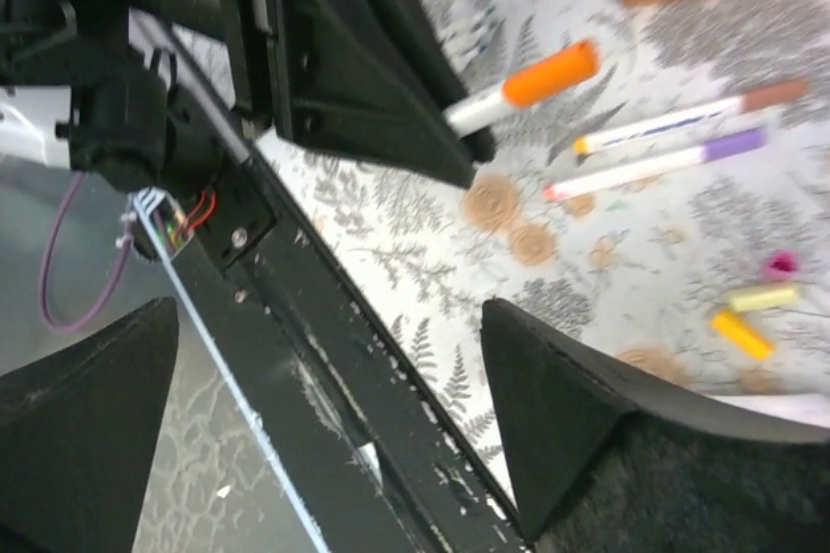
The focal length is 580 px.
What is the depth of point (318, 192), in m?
0.47
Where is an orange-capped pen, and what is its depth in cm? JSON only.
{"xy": [567, 68], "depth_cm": 18.2}
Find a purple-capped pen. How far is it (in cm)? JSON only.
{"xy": [743, 141], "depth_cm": 32.8}
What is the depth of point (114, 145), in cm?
40.4
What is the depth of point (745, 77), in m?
0.34
